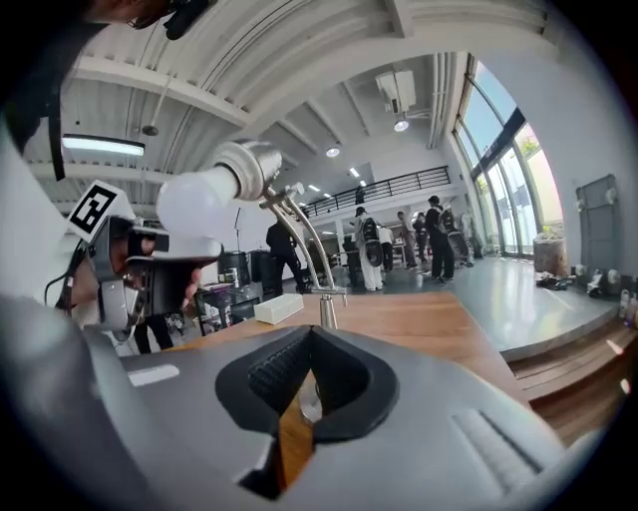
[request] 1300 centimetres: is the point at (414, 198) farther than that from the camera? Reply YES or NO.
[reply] NO
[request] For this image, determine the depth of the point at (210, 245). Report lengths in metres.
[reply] 0.162 metres
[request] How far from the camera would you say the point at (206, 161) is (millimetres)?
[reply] 2060 millimetres
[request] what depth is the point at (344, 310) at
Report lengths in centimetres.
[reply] 76.7 centimetres
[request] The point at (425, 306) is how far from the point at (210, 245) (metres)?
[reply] 0.841 metres
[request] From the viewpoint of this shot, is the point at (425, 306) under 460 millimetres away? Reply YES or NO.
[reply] NO
